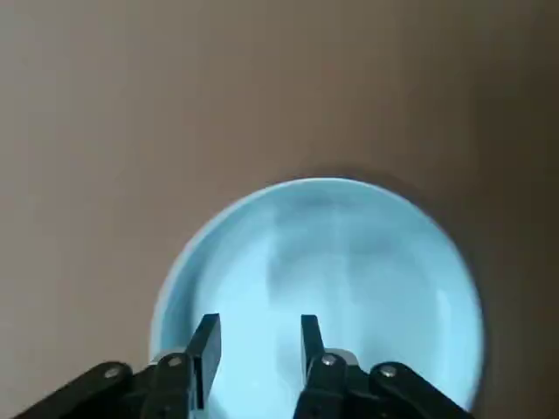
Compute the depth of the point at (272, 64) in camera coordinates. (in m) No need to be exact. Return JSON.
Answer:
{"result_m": 0.21}
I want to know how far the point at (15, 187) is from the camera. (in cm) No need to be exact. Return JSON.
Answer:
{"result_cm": 18}
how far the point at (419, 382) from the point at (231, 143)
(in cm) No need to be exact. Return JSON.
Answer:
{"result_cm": 15}
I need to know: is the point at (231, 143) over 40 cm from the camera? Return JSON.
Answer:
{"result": false}
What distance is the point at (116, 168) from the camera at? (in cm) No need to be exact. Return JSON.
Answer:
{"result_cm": 19}
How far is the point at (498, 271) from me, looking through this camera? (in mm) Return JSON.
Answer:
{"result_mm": 221}
